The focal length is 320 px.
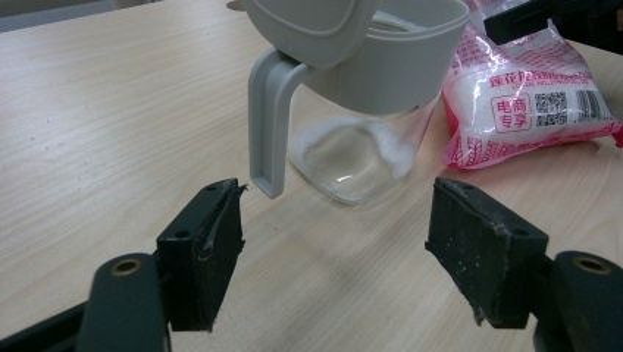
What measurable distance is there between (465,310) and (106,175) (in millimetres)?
222

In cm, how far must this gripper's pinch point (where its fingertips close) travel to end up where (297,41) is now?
6.1

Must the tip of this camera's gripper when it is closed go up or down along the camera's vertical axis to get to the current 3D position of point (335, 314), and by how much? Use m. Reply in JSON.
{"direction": "down", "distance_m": 0.057}

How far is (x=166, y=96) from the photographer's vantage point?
27.2 centimetres

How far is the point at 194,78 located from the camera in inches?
11.57

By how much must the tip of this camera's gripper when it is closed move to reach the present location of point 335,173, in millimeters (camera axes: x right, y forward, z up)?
(6, 99, 9)

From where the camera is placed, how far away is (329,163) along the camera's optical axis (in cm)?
21.9

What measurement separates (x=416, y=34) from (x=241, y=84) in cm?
20.0

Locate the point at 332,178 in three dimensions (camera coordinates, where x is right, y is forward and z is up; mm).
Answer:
(14, 210, -1)

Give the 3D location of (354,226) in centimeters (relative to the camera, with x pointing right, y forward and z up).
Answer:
(2.5, 18.4, -2.9)

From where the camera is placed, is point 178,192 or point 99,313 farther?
point 178,192

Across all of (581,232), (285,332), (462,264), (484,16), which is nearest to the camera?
(462,264)

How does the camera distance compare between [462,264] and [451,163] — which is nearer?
[462,264]

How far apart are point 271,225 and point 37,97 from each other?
9.34 inches

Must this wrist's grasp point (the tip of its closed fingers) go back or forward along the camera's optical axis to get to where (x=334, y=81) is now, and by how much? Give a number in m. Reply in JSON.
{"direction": "forward", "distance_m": 0.028}

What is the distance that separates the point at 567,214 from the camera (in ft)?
0.654

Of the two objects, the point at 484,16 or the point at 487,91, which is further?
the point at 484,16

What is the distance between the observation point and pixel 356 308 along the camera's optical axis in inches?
5.91

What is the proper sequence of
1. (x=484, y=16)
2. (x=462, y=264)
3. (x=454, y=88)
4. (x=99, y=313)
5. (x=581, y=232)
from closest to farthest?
(x=99, y=313) < (x=462, y=264) < (x=581, y=232) < (x=454, y=88) < (x=484, y=16)

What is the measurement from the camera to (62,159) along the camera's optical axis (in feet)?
0.696

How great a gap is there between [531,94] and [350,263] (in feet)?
0.527

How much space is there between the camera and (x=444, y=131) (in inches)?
10.02

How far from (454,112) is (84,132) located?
26.7cm

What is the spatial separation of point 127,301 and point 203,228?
0.80 inches

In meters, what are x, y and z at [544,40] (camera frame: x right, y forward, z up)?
(0.190, 0.258, 0.111)

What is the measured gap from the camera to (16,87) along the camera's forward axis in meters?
0.271

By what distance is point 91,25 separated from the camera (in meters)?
0.371
